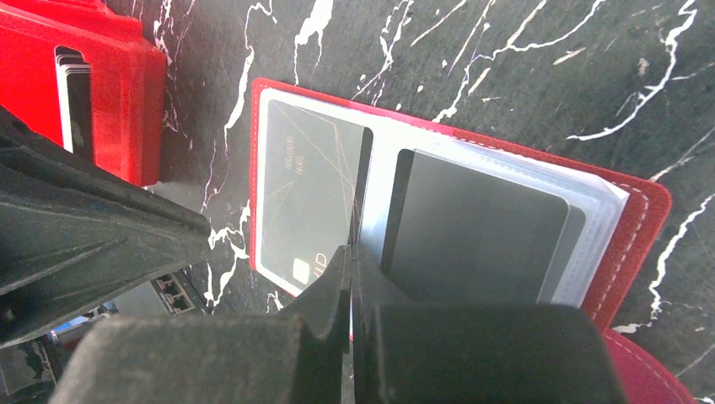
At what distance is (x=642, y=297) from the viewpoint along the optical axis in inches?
3.70

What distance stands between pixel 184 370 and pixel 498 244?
0.10 meters

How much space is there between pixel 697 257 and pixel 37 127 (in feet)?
1.12

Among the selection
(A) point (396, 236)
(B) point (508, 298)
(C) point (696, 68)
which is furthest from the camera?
(A) point (396, 236)

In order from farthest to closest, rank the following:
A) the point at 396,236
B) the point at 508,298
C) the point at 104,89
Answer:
1. the point at 104,89
2. the point at 396,236
3. the point at 508,298

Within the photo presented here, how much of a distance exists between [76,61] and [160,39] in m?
0.05

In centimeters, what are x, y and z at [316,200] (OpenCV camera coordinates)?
(-1.8, -0.2, 15.5)

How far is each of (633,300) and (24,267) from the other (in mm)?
197

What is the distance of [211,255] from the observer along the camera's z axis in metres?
0.25

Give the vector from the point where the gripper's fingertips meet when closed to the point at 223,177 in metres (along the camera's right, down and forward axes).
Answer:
(-0.079, -0.036, 0.068)

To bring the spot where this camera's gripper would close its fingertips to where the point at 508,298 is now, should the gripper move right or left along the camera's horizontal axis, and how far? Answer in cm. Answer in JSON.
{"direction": "right", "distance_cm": 4.7}

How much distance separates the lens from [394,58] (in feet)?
0.42

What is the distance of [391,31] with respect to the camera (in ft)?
0.41

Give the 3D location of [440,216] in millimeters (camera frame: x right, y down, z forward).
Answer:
(27, 4, 118)

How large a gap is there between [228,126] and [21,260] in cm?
10.9

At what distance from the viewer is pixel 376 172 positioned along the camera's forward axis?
131mm

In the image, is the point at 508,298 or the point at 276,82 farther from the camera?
the point at 276,82

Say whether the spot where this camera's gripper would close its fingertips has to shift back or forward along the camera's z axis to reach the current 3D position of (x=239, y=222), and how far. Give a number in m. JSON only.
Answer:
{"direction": "forward", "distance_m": 0.066}

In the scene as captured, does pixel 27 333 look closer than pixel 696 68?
No

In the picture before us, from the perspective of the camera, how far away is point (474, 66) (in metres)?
0.11

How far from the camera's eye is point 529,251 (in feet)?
0.34

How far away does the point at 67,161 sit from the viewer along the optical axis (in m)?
0.14

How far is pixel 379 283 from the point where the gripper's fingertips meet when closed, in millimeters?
50

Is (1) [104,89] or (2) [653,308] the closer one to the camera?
(2) [653,308]

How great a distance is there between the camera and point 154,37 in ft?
0.79

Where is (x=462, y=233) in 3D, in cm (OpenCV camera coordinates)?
(3.3, 0.9, 11.5)

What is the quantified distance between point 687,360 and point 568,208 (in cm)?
4.7
